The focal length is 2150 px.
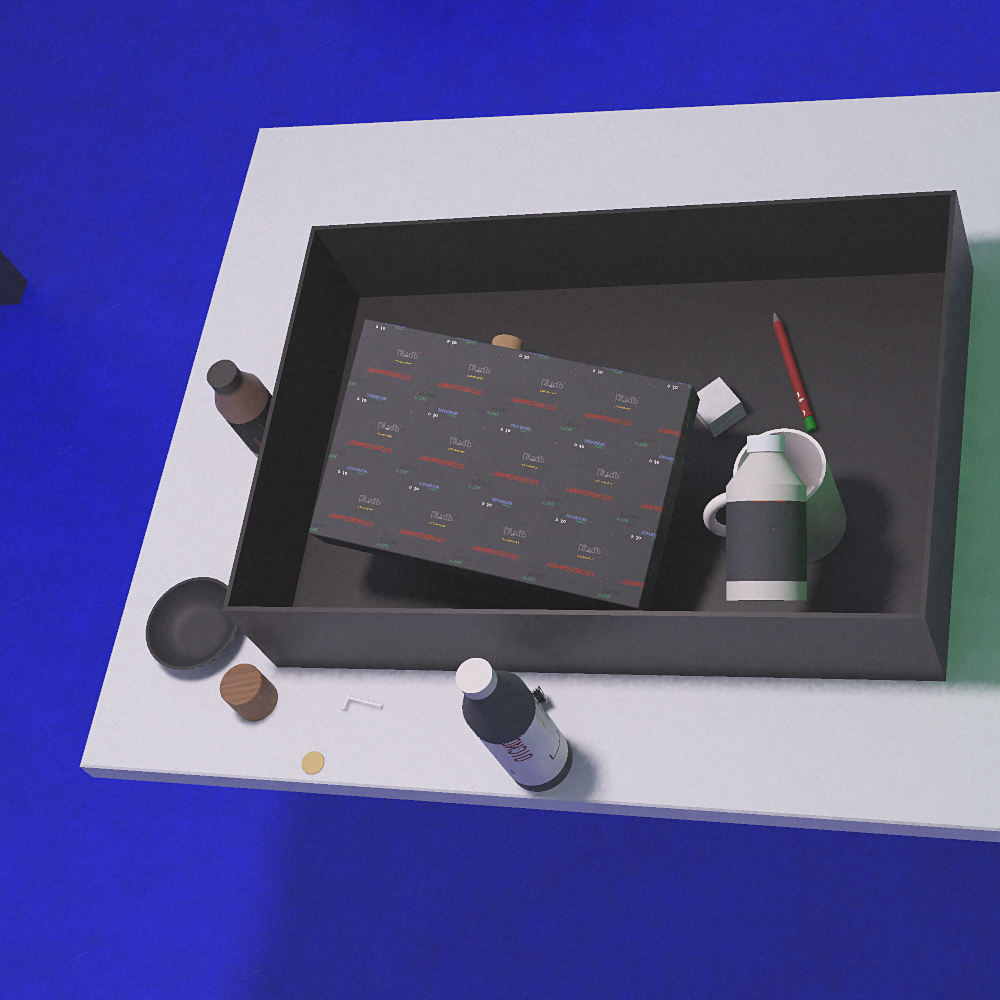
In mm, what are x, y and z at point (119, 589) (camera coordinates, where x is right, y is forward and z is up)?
(-496, 2799, -117)

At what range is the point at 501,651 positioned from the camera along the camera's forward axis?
1.829 metres

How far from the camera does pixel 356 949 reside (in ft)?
8.044

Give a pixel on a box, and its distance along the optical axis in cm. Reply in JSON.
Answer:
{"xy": [506, 465], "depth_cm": 181.4}

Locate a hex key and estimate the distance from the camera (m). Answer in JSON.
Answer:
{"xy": [360, 701], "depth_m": 1.896}

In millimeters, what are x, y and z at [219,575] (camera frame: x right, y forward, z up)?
(-263, 2013, -71)

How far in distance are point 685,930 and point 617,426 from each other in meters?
0.765

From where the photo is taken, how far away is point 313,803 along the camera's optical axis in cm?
255.9

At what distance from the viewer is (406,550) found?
181.9 centimetres

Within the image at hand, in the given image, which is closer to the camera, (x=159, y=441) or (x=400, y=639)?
(x=400, y=639)

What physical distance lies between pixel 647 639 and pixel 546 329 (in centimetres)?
39.3

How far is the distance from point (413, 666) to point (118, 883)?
857mm

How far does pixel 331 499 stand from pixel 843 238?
0.508 m

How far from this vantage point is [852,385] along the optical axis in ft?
6.217

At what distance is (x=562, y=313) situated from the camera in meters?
2.030

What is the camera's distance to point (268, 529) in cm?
192.1

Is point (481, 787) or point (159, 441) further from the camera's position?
point (159, 441)

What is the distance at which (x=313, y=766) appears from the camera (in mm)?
1882

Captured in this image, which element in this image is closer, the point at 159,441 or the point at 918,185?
the point at 918,185
